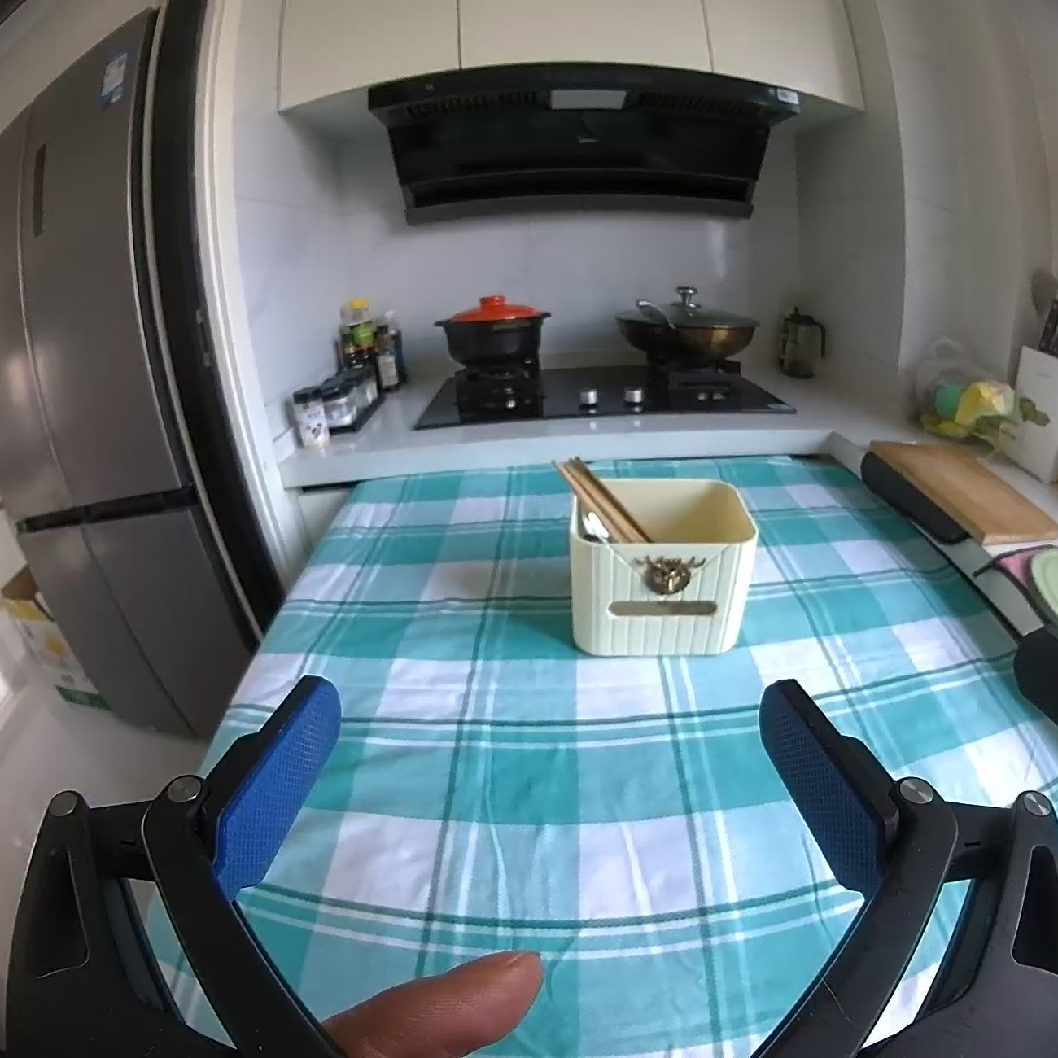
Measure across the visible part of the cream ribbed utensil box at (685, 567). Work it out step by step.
True size: about 15.9 cm
Opposite edges: (570, 567), (752, 567)
Apparent size = 752 - 570 = 182 px
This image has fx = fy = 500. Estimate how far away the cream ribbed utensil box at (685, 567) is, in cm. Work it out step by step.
Distance from the camera = focal length * true size / apparent size = 500 * 15.9 / 182 = 43.7 cm
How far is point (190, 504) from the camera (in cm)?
79.5
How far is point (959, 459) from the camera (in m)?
0.66
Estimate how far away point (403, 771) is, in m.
0.36
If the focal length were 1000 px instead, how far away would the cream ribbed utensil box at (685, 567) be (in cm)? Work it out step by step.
Distance from the camera = focal length * true size / apparent size = 1000 * 15.9 / 182 = 87.4 cm
